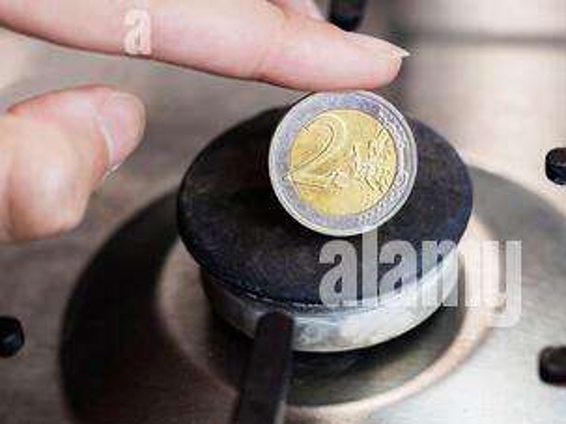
Input: Work out how far the gas burner at 342,404 is from the camera's viewpoint. [centimeters]
Output: The camera's distance to the gas burner at 342,404 comes out to 30.1 centimeters.
Input: In the real world, how long is the black burner cap, in centimeters?
Output: Tip to tip, the black burner cap measures about 5.1 centimeters.
Input: how far away is the black burner cap from the camera in this shot
[centimeters]
Output: The black burner cap lies at roughly 29.4 centimeters from the camera.
